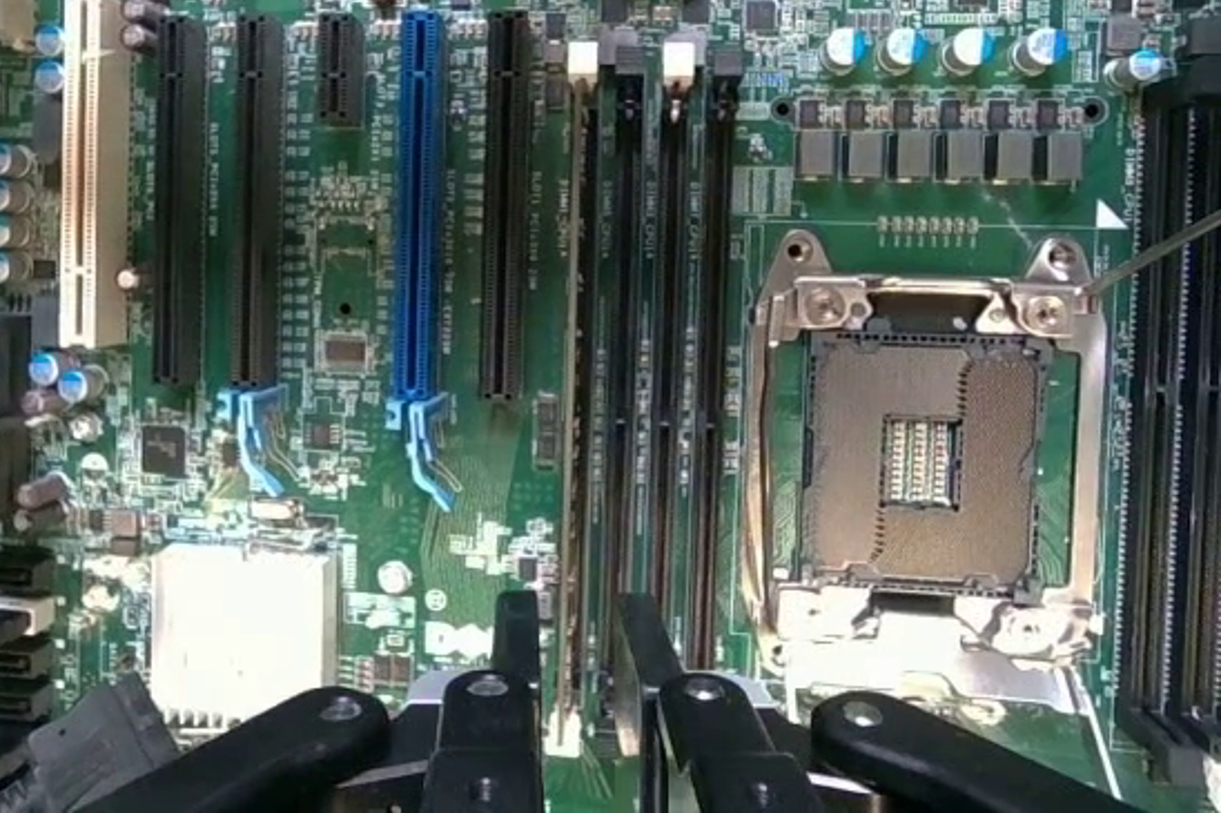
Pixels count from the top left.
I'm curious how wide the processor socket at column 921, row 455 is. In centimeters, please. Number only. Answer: 7.8
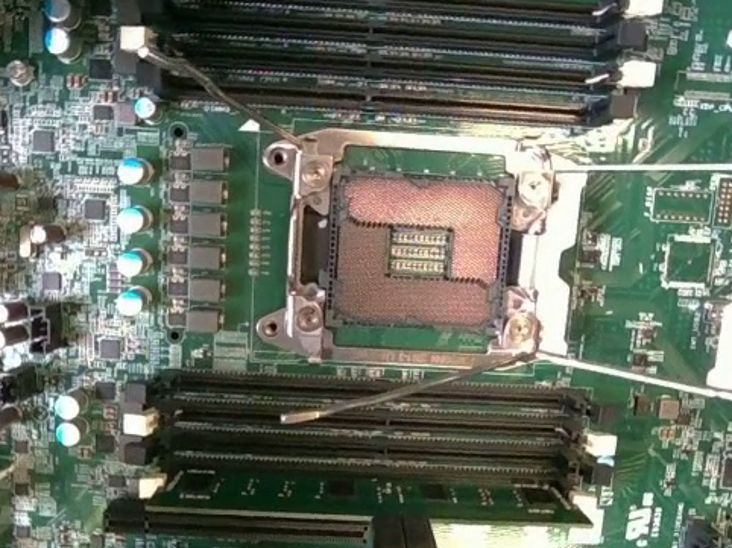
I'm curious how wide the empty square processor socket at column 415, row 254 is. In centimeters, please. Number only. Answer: 5.8
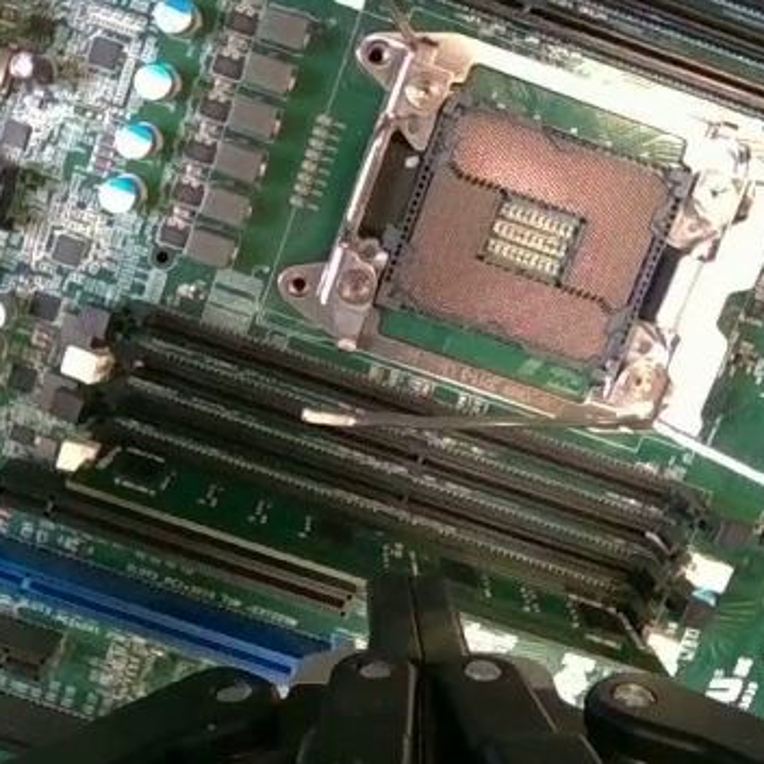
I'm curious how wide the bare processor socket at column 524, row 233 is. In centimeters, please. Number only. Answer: 8.8
